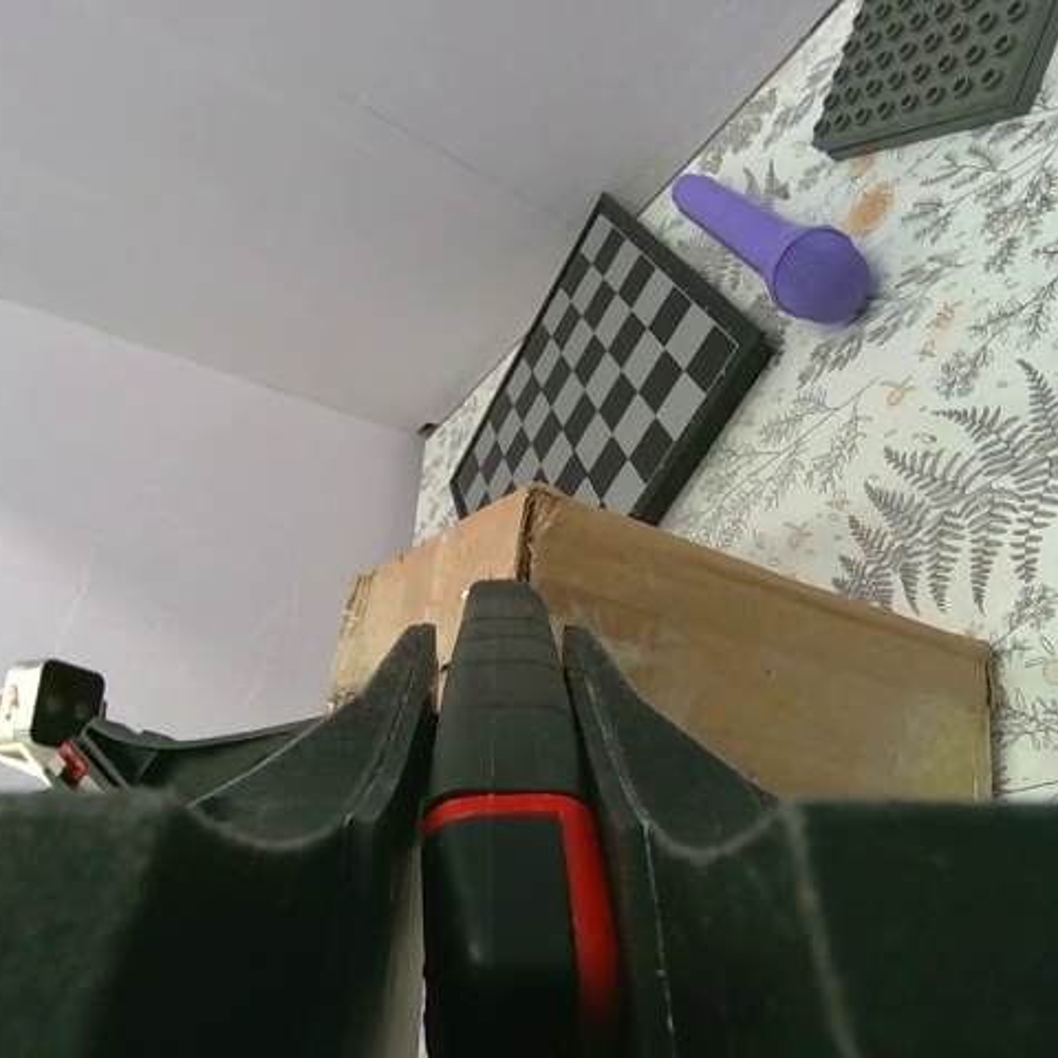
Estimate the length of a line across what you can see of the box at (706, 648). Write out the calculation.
Real span: about 25.9 cm
Endpoints: (359, 577), (987, 707)
Apparent span = sqrt((987 - 359)^2 + (707 - 577)^2) = 641 px
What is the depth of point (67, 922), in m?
0.03
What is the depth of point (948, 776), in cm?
32.3
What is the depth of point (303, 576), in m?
0.97
